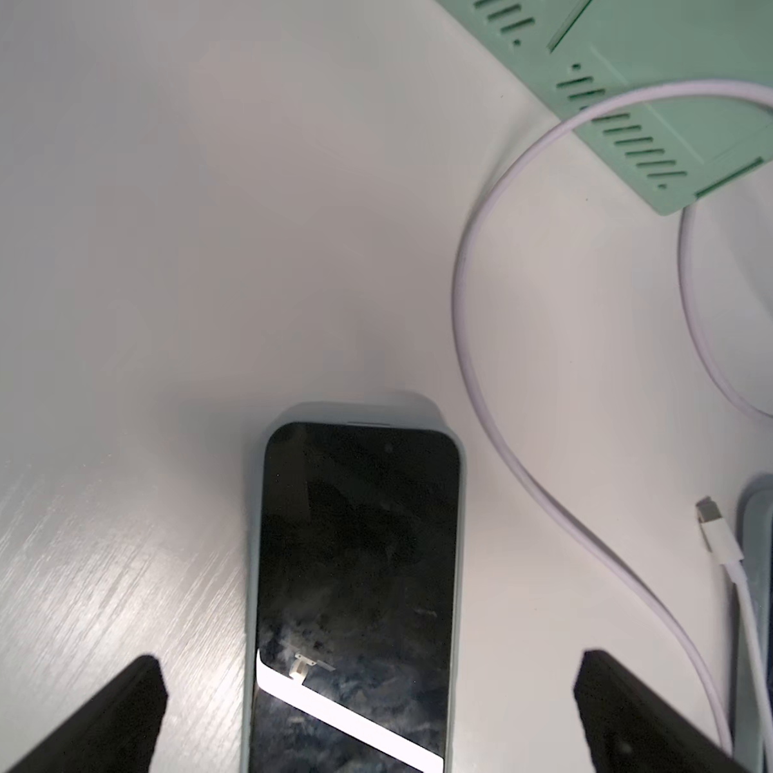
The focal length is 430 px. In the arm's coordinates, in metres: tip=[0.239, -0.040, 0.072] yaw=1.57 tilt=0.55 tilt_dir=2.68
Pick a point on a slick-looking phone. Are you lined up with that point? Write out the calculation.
Slick-looking phone: at (360, 536)
Spot straight below the gripper: (329, 576)
Gap right in the image: about 0.011 m
Gap up in the image: about 0.011 m
Image right, in the arm's axes = (cos(yaw), sin(yaw)) = (cos(1.57), sin(1.57)) = (0.001, 1.000)
Image up, in the arm's axes = (-sin(yaw), cos(yaw)) = (-1.000, 0.001)
Move = gap right * image right + gap up * image up = 0.011 * (0.001, 1.000) + 0.011 * (-1.000, 0.001) = (-0.011, 0.011) m
New position = tip + move = (0.239, -0.040) + (-0.011, 0.011) = (0.228, -0.029) m
Distance to move = sqrt((-0.011)^2 + 0.011^2) = 0.016 m
Lined up (within 0.02 m)? 0.016 < 0.02, so yes
